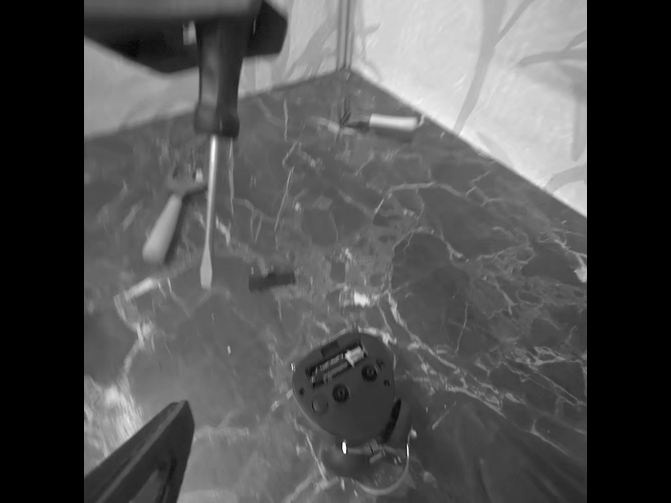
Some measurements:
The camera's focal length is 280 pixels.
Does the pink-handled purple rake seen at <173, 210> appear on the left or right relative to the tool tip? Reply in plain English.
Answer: Looks like left.
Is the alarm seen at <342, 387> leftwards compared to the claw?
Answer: Nope.
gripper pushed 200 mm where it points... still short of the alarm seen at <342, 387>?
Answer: Nope.
